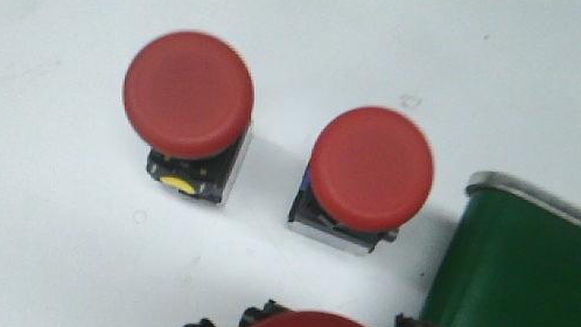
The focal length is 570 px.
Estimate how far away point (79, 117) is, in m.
0.24
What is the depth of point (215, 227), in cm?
24.1
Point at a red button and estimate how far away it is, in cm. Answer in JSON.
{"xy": [189, 85], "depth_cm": 17.1}
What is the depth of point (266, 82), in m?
0.25
